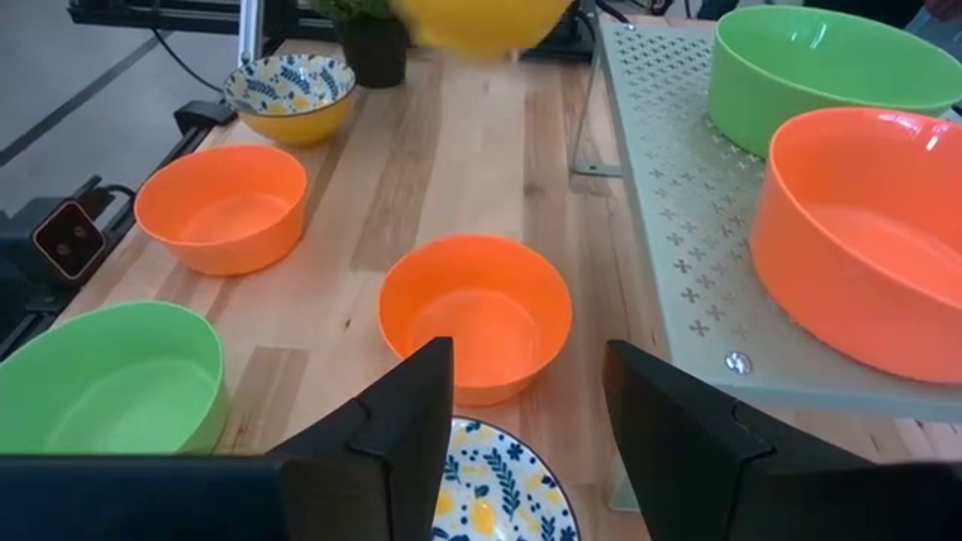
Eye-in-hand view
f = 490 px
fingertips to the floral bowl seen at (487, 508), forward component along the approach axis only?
Approx. 95 millimeters
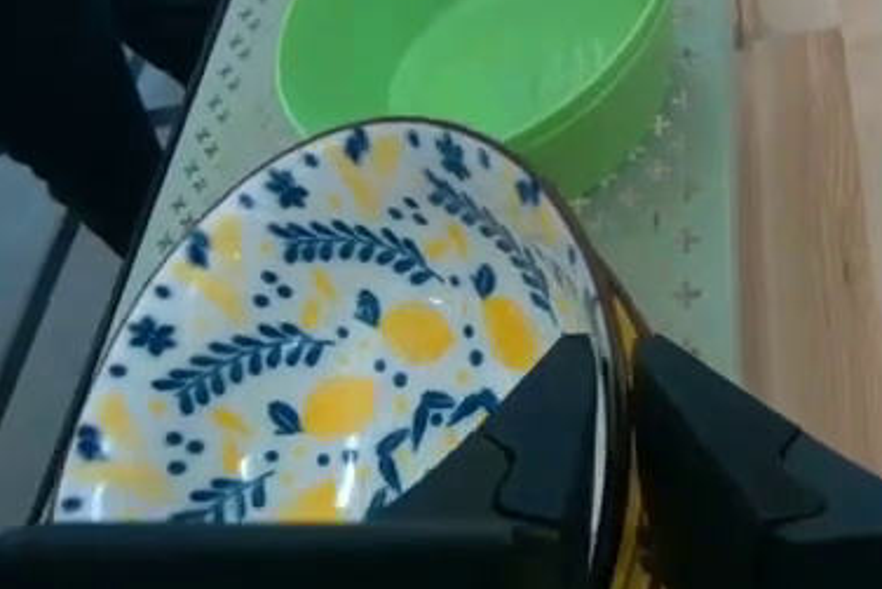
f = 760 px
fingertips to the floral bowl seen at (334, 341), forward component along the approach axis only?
Approx. 49 millimeters
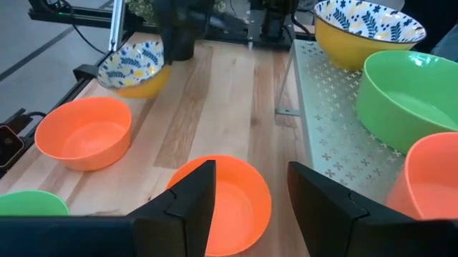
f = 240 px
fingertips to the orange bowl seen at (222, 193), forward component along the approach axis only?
Approx. 162 millimeters
